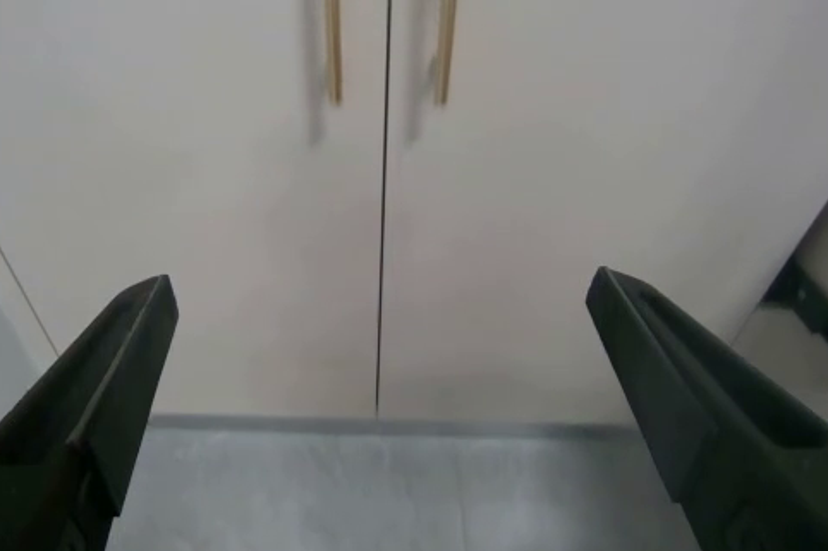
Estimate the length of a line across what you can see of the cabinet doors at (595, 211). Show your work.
Real size ~ 37.8 cm
Edges: (389, 211), (818, 211)
Size in the image = 818 - 389 = 429 px
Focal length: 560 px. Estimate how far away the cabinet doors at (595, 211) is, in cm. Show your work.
Depth = focal length * real size / size in the image = 560 * 37.8 / 429 = 49.3 cm
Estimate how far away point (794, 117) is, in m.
0.428
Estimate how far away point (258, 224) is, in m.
0.528
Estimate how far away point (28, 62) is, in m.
0.434
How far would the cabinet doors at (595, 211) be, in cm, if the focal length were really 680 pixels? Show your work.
Depth = focal length * real size / size in the image = 680 * 37.8 / 429 = 59.9 cm
